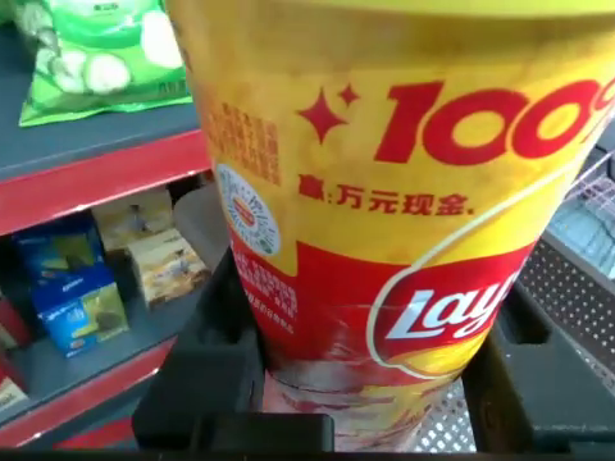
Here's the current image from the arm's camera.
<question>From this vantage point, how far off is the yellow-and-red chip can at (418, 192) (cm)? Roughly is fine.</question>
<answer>The camera is 5 cm from the yellow-and-red chip can at (418, 192).</answer>
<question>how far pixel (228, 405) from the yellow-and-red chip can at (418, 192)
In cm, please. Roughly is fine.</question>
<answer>Somewhere around 5 cm.</answer>
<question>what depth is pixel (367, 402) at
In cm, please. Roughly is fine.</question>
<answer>Around 9 cm.</answer>
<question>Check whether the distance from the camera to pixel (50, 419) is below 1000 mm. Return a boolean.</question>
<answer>true</answer>
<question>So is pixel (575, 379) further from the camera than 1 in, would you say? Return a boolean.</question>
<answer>true</answer>
